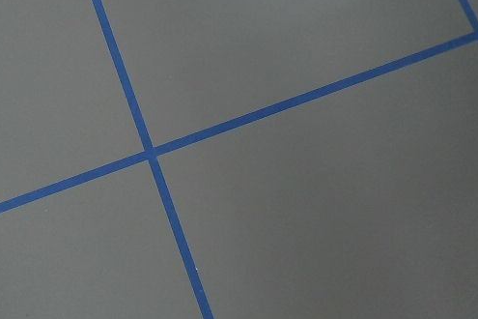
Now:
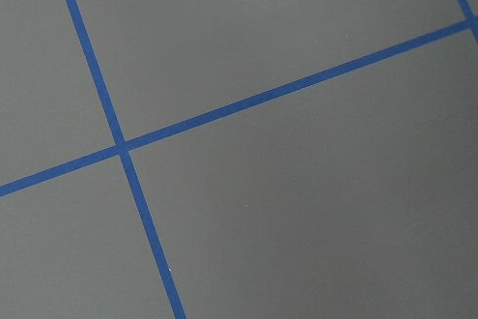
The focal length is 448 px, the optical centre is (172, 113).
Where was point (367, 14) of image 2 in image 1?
[380, 28]
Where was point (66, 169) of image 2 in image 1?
[98, 173]
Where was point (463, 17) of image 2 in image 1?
[471, 30]
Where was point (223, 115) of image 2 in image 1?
[245, 122]
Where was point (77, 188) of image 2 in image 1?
[109, 192]
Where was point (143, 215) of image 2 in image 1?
[171, 216]
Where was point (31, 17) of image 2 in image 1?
[66, 34]
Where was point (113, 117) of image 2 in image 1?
[142, 125]
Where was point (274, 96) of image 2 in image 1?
[293, 104]
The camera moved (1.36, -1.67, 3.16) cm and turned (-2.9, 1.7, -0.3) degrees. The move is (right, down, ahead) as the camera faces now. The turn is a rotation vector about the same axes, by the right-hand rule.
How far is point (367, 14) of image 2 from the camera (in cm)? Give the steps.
Match in image 1: (380, 28)
Lens distortion: small
With the camera's turn undone = (380, 28) rotated by (2.9, -1.7, 0.3) degrees = (367, 7)
Parallax in y = 7 - 14 = -7 px, too small to triangulate
Depth ≈ 48.9 cm
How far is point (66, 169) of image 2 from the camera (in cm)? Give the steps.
Match in image 1: (98, 173)
Lens distortion: small
With the camera's turn undone = (98, 173) rotated by (2.9, -1.7, 0.3) degrees = (84, 150)
Parallax in y = 150 - 169 = -19 px
Pixels from centre = 150 - 113 = 37 px
Depth = (focal length · move down - pixels from centre · move ahead) / parallax = (448 · (-1.67) - 37 · 3.16) / (-19) = (-748.16 - 116.92) / (-19) = -865.08 / (-19) = 45.5 cm
